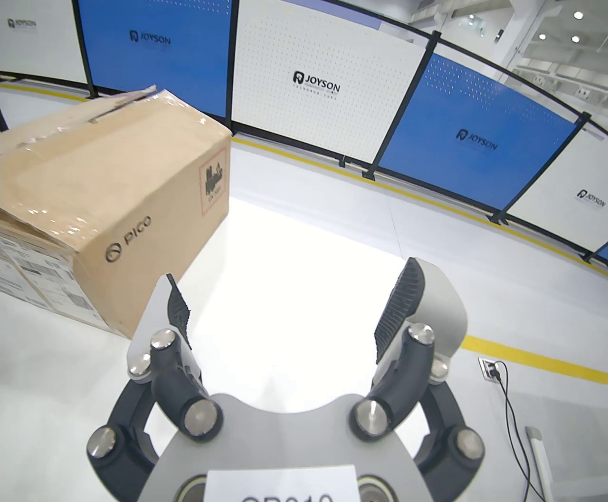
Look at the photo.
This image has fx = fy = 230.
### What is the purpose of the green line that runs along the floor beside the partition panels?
The line is yellow, not green; its purpose is not shown.

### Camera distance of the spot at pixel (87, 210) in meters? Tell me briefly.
Maybe 0.20 meters.

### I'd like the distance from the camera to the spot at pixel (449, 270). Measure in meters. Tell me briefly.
Looks like 1.54 meters.

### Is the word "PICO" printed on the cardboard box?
Yes, the word "PICO" is printed on the side of the cardboard box.

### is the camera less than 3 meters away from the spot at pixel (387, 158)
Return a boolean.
True

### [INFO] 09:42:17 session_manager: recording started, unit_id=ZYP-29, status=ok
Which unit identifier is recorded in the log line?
ZYP-29

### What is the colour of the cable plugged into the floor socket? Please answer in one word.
Black

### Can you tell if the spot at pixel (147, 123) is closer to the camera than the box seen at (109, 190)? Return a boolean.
False

